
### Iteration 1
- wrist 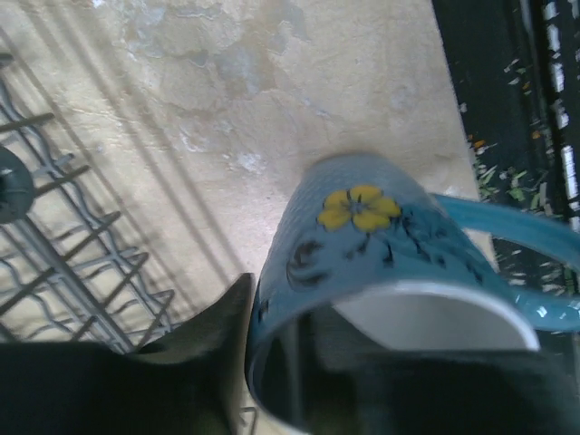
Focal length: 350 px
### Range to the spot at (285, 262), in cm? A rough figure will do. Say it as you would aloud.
Ten centimetres.

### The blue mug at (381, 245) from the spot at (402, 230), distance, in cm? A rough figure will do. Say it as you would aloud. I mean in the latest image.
One centimetre.


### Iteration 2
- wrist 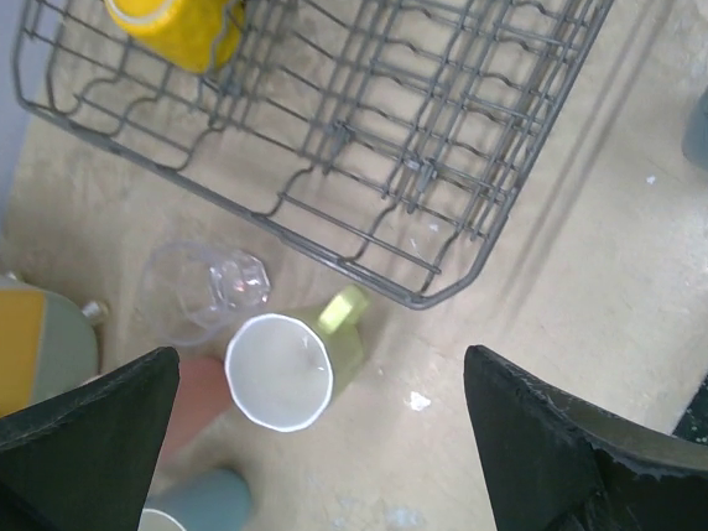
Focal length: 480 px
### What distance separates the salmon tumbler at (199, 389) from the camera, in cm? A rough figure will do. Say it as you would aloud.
Forty-one centimetres.

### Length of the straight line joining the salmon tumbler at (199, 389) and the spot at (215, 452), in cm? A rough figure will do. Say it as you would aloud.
Eleven centimetres.

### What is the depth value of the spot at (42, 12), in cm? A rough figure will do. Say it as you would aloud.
Fifty centimetres.

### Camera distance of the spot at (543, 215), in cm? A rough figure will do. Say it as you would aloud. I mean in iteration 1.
Nineteen centimetres.

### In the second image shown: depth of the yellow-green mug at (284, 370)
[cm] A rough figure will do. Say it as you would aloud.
Thirty-nine centimetres.

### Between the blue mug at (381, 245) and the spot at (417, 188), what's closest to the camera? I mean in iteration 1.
The blue mug at (381, 245).

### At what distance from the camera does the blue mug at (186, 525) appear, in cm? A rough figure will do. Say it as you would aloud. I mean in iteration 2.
Thirty-eight centimetres.

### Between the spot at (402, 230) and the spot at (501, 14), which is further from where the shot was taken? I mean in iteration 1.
The spot at (501, 14).

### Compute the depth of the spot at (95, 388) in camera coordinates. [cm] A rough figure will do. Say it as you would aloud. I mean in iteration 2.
Ten centimetres.

